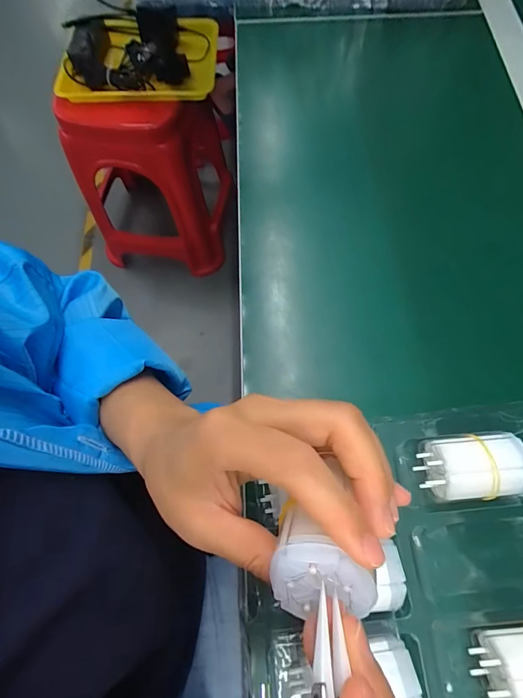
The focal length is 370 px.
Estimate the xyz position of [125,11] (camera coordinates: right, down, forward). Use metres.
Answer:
(-0.194, -0.482, 0.530)

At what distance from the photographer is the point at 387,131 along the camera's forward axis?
56.7 centimetres

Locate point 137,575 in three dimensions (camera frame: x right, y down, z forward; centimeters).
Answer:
(-7.8, 14.2, 23.2)

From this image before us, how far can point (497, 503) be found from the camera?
24.8 centimetres

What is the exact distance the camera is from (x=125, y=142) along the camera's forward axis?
63.6cm

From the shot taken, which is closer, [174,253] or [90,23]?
[90,23]

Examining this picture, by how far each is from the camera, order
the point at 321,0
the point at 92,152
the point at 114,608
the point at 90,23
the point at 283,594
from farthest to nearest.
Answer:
the point at 92,152 → the point at 90,23 → the point at 321,0 → the point at 114,608 → the point at 283,594

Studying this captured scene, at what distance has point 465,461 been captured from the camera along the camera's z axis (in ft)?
0.75

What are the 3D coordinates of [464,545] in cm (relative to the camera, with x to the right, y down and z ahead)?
(13.2, 12.8, 24.0)

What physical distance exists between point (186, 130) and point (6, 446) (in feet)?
2.48

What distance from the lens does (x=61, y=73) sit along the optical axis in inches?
23.54

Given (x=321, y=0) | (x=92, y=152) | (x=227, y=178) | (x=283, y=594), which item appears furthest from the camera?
(x=227, y=178)

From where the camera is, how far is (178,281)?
997 mm

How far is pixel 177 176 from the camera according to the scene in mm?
712

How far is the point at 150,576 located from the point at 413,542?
0.17 meters

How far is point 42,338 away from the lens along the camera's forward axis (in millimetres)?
228

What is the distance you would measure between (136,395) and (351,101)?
1.686 ft

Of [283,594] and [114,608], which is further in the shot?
[114,608]

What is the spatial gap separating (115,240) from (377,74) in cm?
66.2

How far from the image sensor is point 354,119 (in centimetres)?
54.3

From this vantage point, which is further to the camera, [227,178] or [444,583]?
[227,178]

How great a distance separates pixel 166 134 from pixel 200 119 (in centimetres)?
10.8

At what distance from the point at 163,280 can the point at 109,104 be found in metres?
0.44
